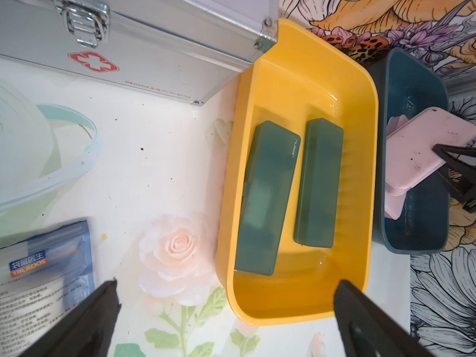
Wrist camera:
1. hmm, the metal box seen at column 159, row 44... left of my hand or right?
Left.
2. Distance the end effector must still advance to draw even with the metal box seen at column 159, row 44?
~0.135 m.
